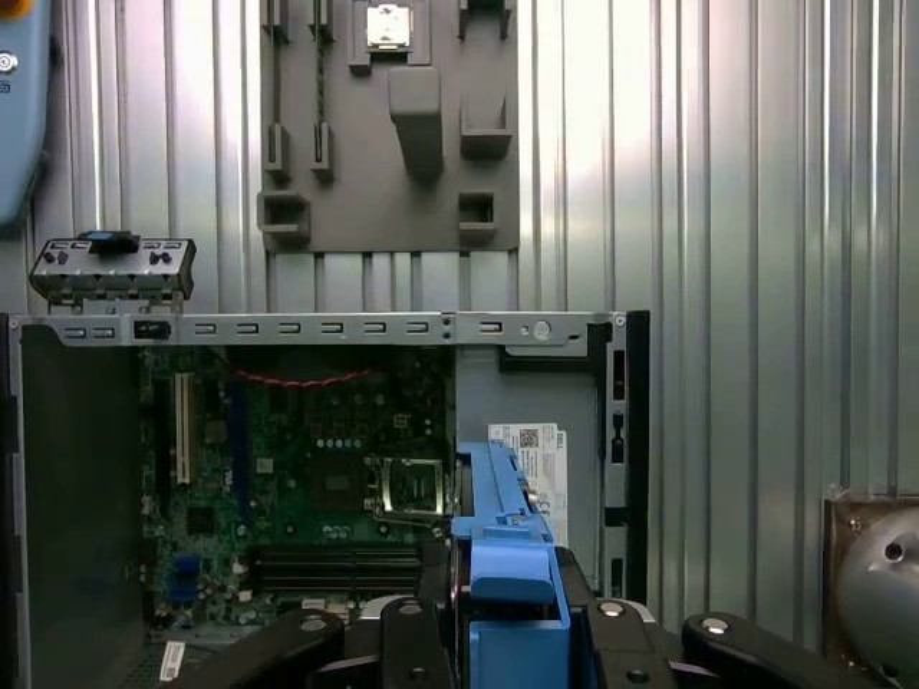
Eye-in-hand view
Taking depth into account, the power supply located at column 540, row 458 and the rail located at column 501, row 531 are 17 centimeters apart.
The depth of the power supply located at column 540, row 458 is 31 centimeters.
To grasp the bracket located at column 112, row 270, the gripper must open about 4 centimeters.
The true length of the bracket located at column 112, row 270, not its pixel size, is 9 centimeters.
